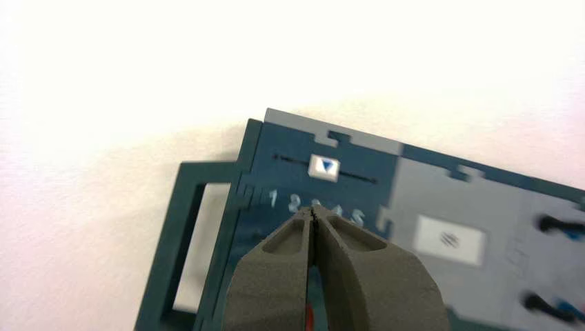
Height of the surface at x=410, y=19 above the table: 0.0 centimetres
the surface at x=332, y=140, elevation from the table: 8.7 centimetres
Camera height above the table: 29.1 centimetres
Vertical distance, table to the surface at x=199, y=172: 8.7 centimetres
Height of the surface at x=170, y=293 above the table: 8.3 centimetres
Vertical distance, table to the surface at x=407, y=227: 8.7 centimetres
